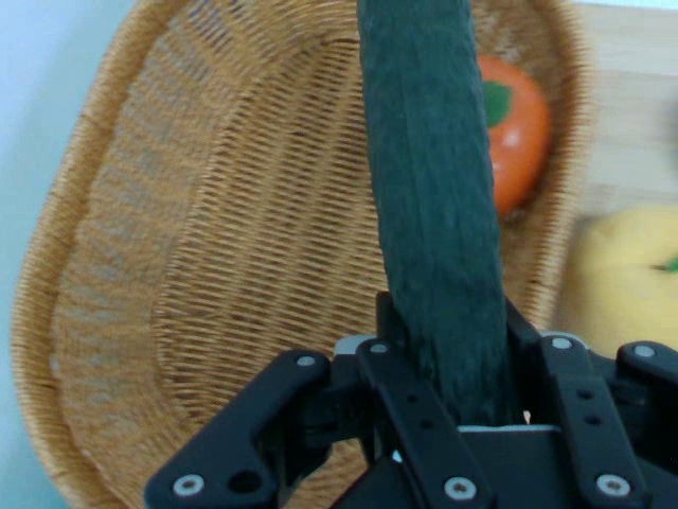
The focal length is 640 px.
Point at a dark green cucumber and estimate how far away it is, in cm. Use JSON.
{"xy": [422, 84], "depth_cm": 16.0}
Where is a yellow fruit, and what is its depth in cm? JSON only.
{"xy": [620, 291], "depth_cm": 28.6}
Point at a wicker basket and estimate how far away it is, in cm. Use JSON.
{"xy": [203, 244], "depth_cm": 39.2}
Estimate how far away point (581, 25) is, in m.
0.32
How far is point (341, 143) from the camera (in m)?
0.39
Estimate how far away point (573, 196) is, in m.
0.29
